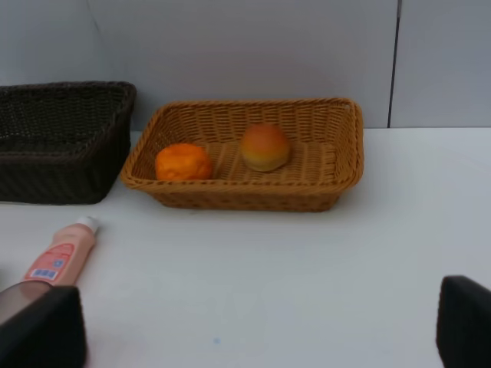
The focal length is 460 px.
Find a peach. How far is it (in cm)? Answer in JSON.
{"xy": [265, 145], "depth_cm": 60.0}
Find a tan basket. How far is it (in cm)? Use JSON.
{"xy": [323, 128], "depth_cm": 65.5}
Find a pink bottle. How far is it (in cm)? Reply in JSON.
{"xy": [58, 266], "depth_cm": 50.8}
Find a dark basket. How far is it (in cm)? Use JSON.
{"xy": [65, 130], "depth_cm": 73.2}
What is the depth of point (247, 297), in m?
0.48
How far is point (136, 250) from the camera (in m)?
0.56
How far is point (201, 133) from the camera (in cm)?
69.0
